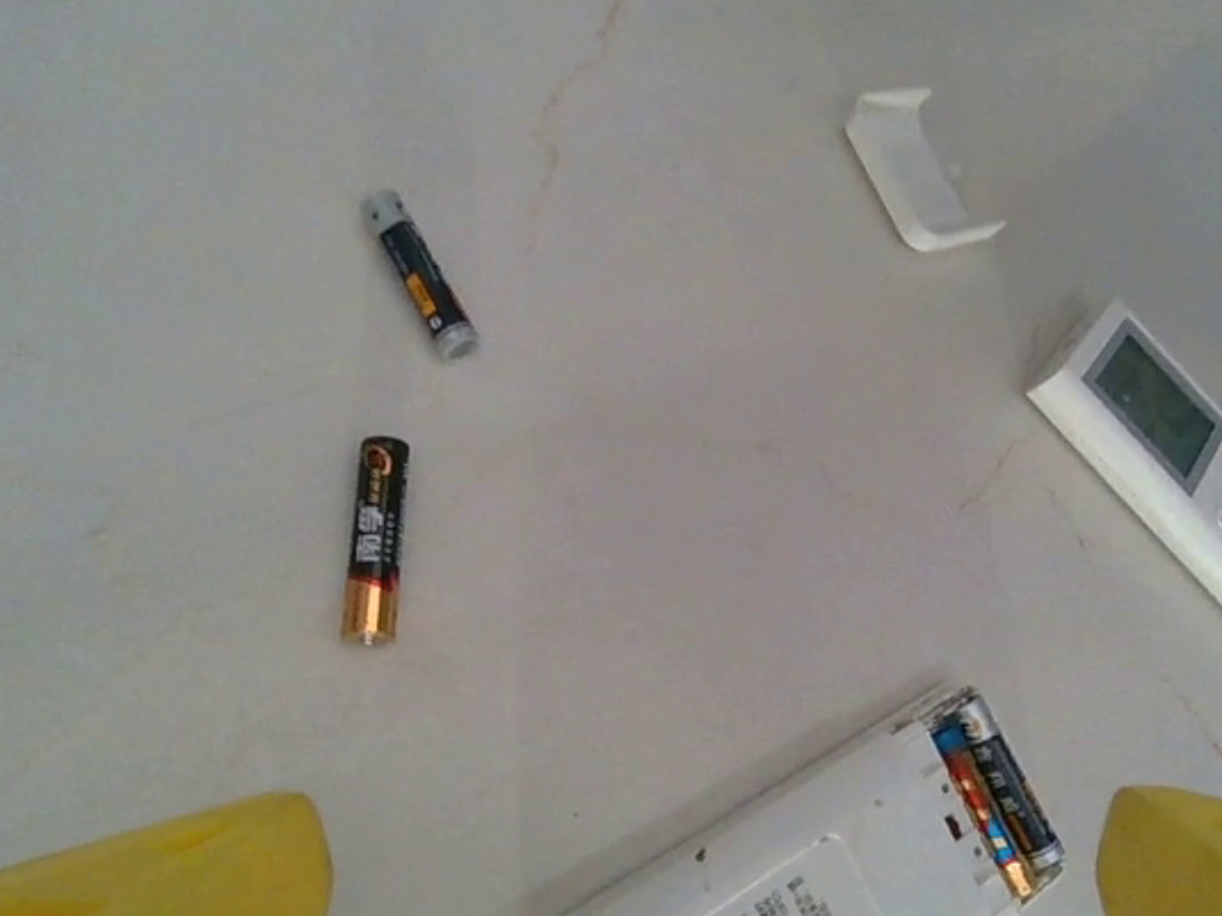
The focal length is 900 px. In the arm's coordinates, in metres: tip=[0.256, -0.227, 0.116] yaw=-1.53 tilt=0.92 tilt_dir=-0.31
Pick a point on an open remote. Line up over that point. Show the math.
Open remote: pixel (800, 903)
Going straight down, the gripper lands at: (512, 858)
Offset right in the picture ≈ 0.055 m
Offset up in the picture ≈ -0.009 m
Picture right, in the arm's axes = (cos(yaw), sin(yaw)) = (cos(-1.53), sin(-1.53)) = (0.041, -0.999)
Picture up, in the arm's axes = (-sin(yaw), cos(yaw)) = (0.999, 0.041)
Move = offset right · picture right + offset up · picture up = 0.055 · (0.041, -0.999) + (-0.009) · (0.999, 0.041) = (-0.007, -0.055) m
Target = tip + move = (0.256, -0.227) + (-0.007, -0.055) = (0.249, -0.282) m
Distance to move = √((-0.007)² + (-0.055)²) = 0.055 m
Lined up before moving (within 0.02 m)? 0.055 ≥ 0.02, so no
